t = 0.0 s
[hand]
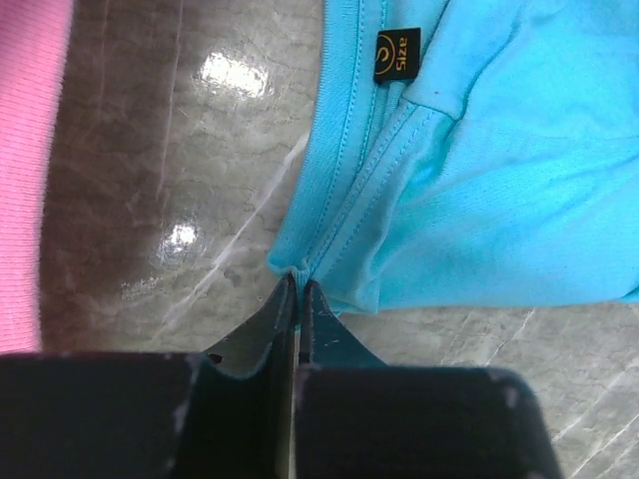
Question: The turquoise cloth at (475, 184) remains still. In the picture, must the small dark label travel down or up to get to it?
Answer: down

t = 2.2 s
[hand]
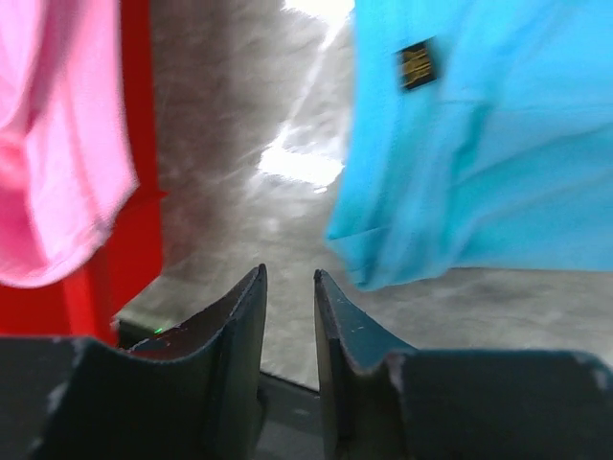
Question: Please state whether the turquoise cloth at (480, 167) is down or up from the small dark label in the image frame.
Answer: down

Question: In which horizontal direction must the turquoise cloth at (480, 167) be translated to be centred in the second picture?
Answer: left

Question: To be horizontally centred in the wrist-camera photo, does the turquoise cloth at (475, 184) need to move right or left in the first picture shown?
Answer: left

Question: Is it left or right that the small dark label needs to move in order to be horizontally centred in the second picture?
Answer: left

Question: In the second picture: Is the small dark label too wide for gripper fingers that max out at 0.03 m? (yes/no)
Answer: no

